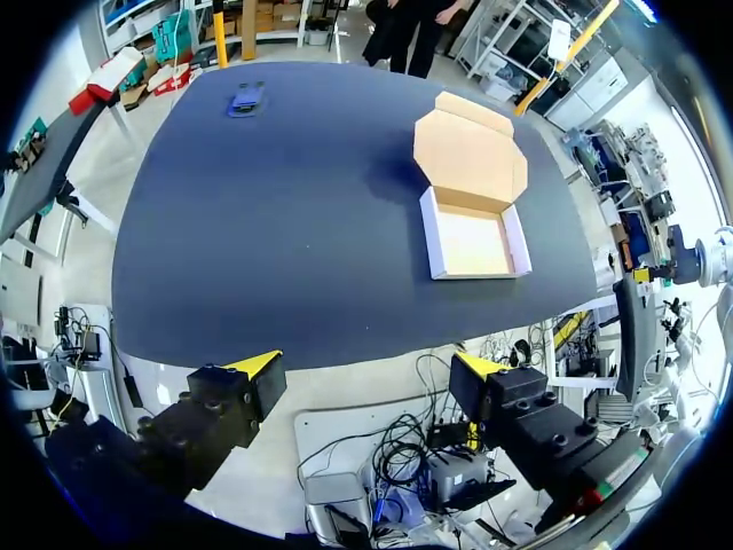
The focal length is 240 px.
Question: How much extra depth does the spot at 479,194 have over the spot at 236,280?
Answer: 0.092 m.

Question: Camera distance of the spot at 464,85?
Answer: 2.066 m.

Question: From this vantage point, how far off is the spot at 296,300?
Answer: 0.301 m.

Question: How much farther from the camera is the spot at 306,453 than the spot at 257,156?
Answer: 0.421 m.

